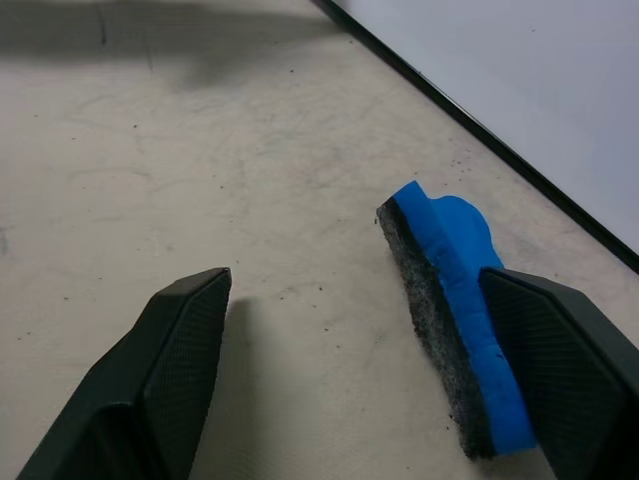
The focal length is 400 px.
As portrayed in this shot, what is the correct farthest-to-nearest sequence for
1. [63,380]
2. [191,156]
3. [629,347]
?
[191,156] > [63,380] > [629,347]

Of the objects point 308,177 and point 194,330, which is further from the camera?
point 308,177

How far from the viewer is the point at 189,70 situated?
17.8 centimetres

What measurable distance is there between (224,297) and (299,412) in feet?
0.106

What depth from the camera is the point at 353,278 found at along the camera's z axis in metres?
0.120

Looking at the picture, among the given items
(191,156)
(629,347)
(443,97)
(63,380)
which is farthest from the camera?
(443,97)

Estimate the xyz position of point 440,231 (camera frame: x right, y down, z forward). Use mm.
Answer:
(34, -2, 107)

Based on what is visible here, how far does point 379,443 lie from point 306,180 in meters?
0.089

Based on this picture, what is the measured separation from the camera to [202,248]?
0.119 m

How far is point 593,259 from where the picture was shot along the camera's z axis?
0.453 ft

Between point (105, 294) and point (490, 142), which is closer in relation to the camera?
point (105, 294)

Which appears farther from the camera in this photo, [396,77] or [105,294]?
[396,77]

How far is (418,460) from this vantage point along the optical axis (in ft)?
0.294

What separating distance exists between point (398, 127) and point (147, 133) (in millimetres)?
104

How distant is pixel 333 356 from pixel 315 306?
0.051 feet

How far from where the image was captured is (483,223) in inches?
4.53

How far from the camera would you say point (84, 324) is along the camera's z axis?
0.099 metres

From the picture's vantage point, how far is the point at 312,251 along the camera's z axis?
124 mm

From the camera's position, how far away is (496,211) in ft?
0.486

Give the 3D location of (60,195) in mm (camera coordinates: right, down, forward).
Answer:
(-81, -14, 124)

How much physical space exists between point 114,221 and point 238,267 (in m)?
0.042

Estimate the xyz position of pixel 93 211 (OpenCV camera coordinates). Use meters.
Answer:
(-0.069, -0.009, 0.122)

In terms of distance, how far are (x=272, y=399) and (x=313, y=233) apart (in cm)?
5.4
